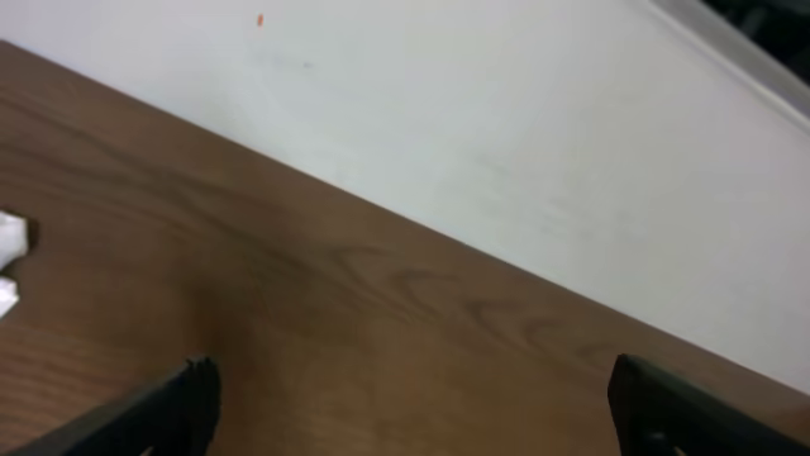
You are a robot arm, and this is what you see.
side shift to align with the small white scrap (inches; count right as positive)	-12.4
TCP to the small white scrap along tool axis (inches)	8.8
